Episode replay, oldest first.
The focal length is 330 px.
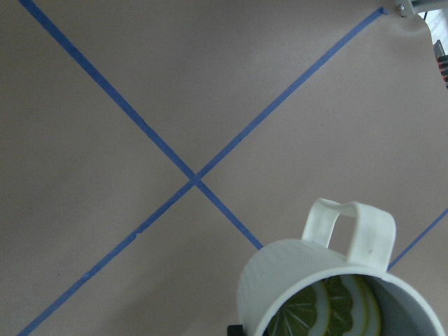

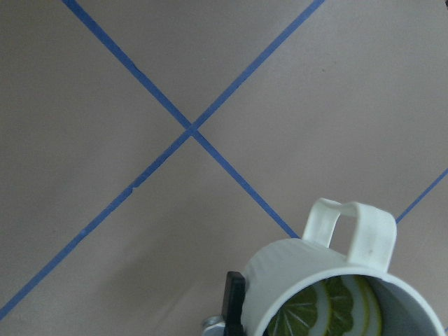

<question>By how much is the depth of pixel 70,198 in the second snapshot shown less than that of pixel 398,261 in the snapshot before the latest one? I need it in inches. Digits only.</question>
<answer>8.7</answer>
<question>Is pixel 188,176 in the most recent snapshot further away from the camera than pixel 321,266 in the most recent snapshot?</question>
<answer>yes</answer>
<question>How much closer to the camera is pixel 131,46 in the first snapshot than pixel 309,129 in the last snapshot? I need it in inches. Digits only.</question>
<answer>4.2</answer>
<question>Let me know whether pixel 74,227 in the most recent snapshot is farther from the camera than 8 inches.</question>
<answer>yes</answer>
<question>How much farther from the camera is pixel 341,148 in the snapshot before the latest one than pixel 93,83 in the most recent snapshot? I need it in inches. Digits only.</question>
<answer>5.4</answer>
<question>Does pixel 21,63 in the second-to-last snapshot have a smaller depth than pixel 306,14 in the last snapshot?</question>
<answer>yes</answer>
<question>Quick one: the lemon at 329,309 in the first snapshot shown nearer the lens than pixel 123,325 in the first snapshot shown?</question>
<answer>yes</answer>
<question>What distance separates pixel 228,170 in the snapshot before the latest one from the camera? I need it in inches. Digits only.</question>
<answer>17.4</answer>
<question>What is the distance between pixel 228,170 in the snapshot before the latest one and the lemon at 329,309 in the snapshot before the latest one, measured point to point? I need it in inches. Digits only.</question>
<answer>9.9</answer>
